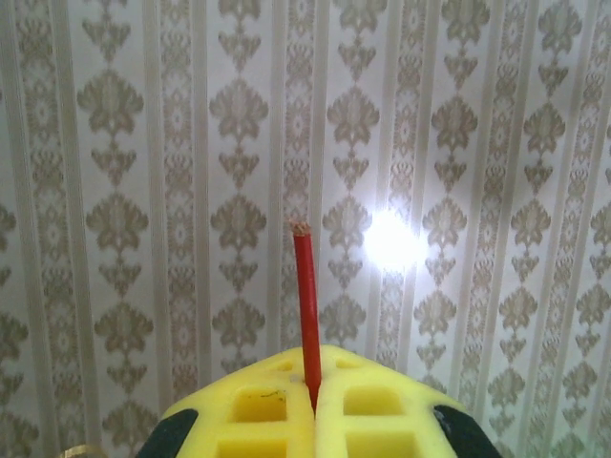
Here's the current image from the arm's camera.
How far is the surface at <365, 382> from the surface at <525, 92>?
562 millimetres.
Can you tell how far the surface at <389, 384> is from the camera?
72 millimetres.
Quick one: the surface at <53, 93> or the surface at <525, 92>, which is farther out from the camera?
The surface at <525, 92>.
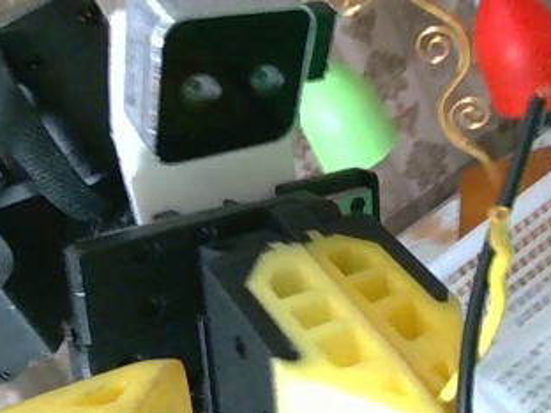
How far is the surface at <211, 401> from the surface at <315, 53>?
96 millimetres.
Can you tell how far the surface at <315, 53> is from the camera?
182 millimetres.
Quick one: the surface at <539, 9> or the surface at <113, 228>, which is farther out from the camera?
The surface at <539, 9>.
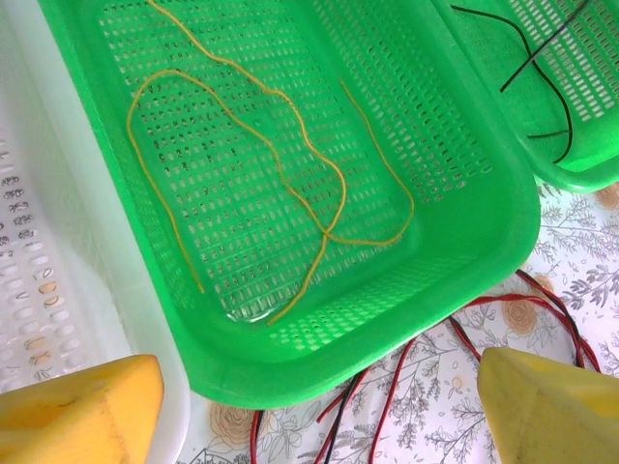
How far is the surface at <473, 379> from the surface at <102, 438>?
304 millimetres.
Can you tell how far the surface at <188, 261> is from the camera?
259 millimetres.
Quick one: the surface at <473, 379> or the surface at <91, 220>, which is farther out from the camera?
The surface at <473, 379>.
